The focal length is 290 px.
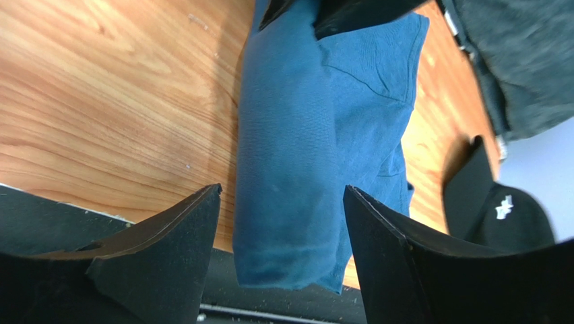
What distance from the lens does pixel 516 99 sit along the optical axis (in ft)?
1.59

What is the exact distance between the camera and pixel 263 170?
159 millimetres

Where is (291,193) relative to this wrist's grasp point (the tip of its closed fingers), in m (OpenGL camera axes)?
(0.005, -0.001, -0.012)

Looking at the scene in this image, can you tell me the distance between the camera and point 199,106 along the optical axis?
0.17 m

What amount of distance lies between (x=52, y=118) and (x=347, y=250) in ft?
0.67

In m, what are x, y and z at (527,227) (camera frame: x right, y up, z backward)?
(0.367, -0.101, -0.432)

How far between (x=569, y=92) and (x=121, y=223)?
2.088ft

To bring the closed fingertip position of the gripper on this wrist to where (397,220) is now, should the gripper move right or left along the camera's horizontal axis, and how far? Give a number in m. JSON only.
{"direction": "right", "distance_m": 0.039}

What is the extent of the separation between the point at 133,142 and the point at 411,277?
0.14 metres

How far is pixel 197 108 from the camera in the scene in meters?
0.17

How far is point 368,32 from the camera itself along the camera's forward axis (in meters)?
0.26

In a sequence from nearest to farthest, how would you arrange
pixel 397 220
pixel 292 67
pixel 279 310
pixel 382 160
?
pixel 397 220 → pixel 292 67 → pixel 279 310 → pixel 382 160

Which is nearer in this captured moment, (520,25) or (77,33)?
(77,33)

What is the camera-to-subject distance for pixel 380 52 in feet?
0.90

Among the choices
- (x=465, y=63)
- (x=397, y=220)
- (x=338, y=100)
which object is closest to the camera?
(x=397, y=220)

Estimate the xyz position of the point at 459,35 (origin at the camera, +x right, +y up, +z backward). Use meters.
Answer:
(0.259, 0.183, -0.422)

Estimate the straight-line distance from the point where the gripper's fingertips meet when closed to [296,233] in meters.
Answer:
0.03

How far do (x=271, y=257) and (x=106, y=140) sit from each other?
0.337 ft

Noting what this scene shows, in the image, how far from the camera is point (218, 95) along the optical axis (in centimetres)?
17.8

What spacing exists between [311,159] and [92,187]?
11.0 centimetres

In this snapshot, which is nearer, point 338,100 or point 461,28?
point 338,100

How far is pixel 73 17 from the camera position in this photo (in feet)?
0.43

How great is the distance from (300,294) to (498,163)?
0.56 m

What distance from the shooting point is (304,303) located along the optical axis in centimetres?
23.7

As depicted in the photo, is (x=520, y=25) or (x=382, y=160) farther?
(x=520, y=25)

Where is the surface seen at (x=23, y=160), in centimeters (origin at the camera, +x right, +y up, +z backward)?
(-10.8, 0.0, -12.0)

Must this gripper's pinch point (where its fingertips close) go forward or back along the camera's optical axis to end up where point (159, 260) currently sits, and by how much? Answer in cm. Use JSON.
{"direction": "back", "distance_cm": 6.9}
